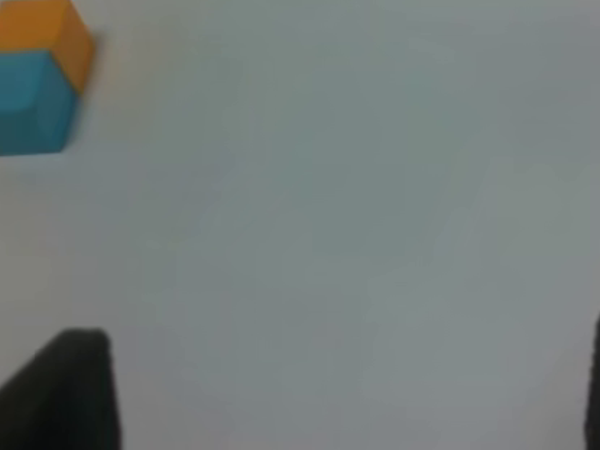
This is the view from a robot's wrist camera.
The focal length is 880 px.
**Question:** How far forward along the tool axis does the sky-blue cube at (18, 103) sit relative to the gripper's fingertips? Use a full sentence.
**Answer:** The along-axis distance from the fingertips to the sky-blue cube at (18, 103) works out to 32 cm.

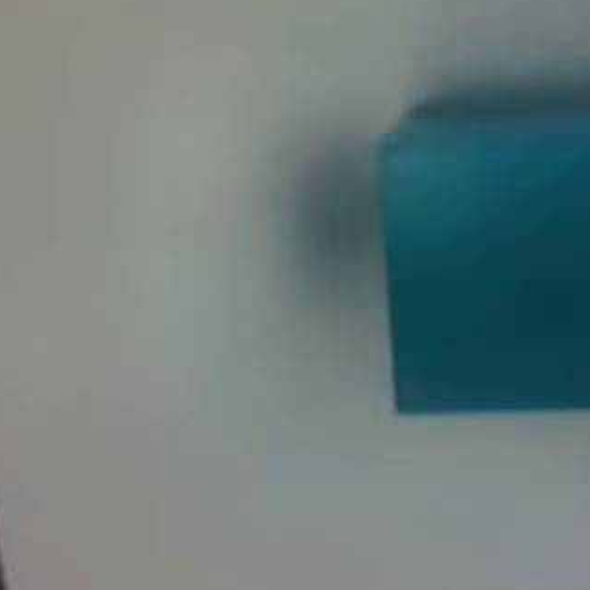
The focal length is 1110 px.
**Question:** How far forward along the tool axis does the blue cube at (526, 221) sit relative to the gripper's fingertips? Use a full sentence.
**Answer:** The along-axis distance from the fingertips to the blue cube at (526, 221) works out to 5 cm.

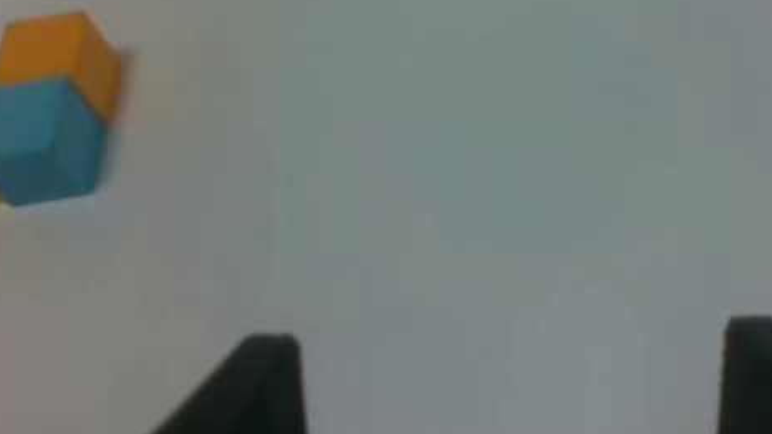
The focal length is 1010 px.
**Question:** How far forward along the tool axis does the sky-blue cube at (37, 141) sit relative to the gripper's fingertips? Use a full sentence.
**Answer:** The along-axis distance from the fingertips to the sky-blue cube at (37, 141) works out to 30 cm.

